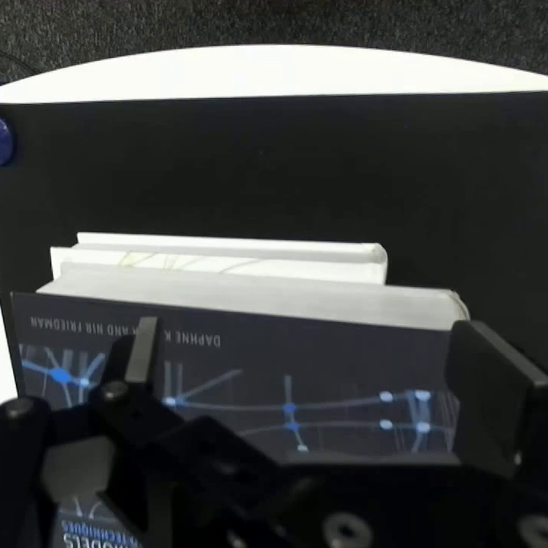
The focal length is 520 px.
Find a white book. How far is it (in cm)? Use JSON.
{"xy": [224, 263], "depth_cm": 29.9}
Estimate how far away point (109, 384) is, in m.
0.117
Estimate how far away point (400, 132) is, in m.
0.259
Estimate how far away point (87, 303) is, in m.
0.248
